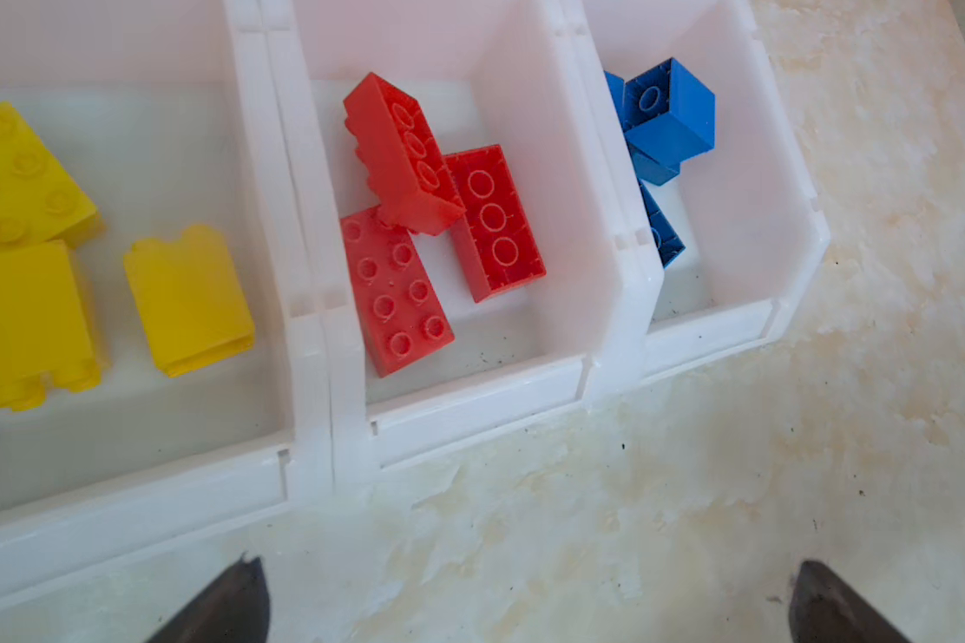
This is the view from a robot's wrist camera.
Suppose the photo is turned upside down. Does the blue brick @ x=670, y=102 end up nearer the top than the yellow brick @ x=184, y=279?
no
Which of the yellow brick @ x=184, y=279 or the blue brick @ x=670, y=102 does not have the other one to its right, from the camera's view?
the blue brick
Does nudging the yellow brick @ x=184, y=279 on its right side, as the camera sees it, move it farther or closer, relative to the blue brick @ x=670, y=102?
farther
